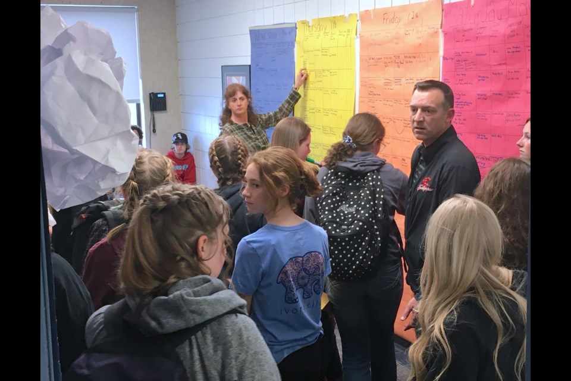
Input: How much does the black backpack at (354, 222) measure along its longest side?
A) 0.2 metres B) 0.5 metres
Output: B)
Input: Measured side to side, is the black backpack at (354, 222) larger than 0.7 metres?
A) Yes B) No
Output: B)
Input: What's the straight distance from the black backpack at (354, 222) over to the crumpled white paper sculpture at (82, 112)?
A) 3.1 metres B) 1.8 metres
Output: B)
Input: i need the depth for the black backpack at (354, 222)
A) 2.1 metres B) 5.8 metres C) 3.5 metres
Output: C)
